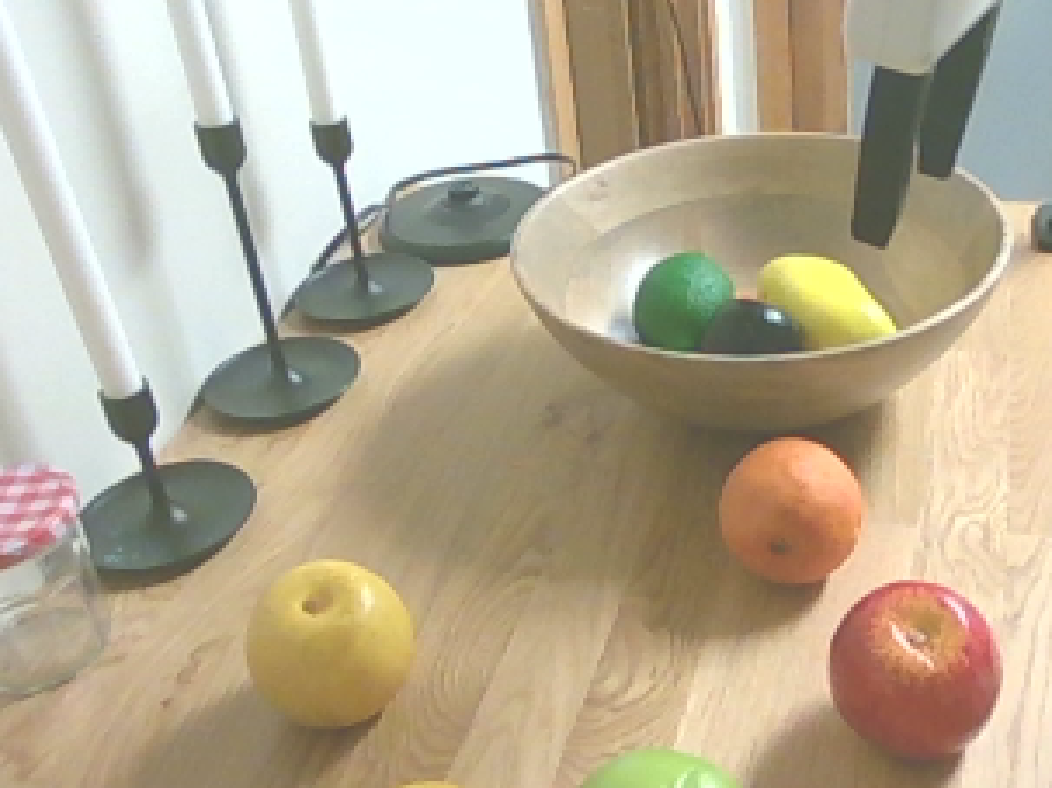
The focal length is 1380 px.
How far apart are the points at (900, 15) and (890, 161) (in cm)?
9.1
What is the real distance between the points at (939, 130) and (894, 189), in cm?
9.2
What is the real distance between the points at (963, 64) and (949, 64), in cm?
0.7
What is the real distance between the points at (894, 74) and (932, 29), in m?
0.050
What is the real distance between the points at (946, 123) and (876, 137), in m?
0.099
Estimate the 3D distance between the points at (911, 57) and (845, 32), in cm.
2.7
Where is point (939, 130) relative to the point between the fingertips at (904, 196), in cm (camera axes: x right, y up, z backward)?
2.0, 3.4, -2.0
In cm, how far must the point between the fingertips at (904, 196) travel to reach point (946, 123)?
4.7
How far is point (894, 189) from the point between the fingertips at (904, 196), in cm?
5.9
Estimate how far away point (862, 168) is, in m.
0.603
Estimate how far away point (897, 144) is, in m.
0.587
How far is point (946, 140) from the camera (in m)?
0.680
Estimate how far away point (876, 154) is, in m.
0.595
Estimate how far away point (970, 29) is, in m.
0.650
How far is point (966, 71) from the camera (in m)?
0.660
